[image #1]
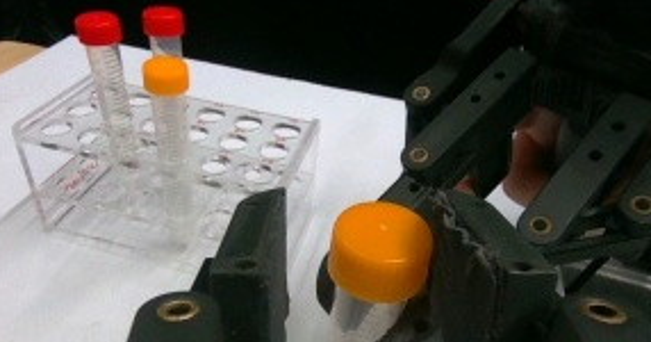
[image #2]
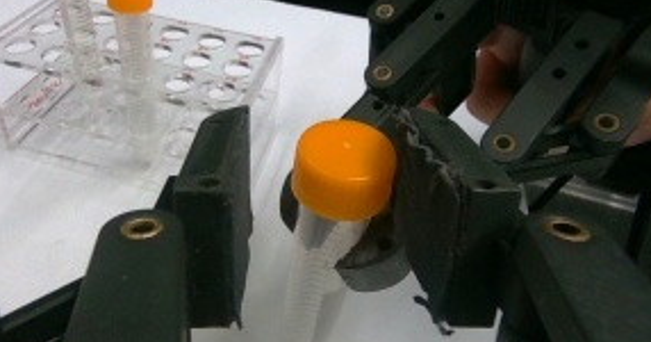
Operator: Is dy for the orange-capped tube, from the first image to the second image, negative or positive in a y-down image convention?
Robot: Negative
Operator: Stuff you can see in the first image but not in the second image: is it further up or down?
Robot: Up
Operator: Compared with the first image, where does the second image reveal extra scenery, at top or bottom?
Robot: Bottom
